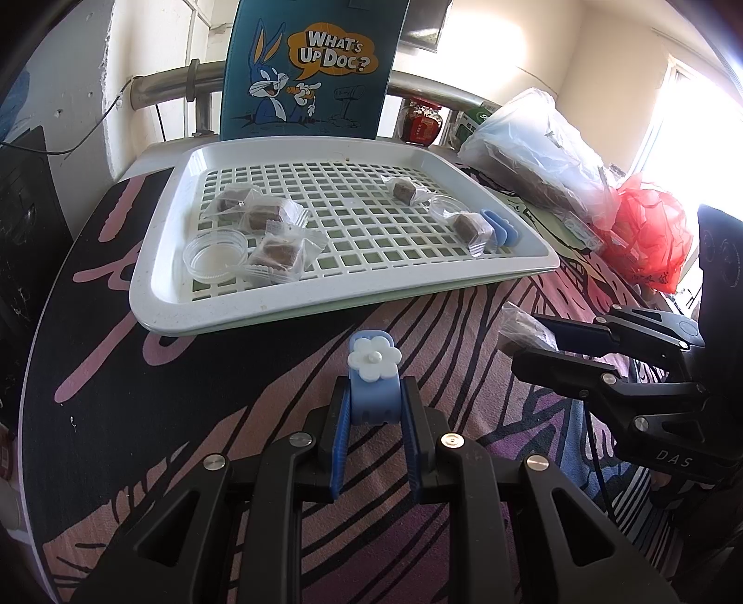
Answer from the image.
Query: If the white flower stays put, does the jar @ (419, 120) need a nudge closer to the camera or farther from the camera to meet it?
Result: Closer
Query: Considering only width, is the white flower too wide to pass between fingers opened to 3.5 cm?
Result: No
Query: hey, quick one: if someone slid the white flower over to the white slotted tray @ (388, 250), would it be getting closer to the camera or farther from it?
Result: Farther
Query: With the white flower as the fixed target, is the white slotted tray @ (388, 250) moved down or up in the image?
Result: Down
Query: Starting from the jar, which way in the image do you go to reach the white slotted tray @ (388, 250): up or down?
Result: Down
